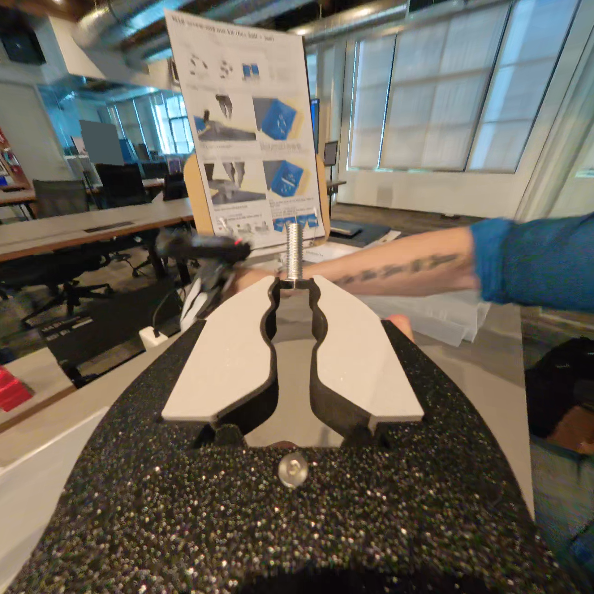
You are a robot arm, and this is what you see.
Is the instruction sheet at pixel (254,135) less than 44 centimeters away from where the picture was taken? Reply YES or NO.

NO

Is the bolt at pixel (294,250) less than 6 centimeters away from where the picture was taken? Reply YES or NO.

NO

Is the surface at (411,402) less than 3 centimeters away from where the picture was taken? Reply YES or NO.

NO

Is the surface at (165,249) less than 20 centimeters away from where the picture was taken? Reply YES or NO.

NO

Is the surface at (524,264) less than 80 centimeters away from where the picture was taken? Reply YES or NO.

YES

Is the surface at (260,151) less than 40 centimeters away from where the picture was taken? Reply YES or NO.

NO

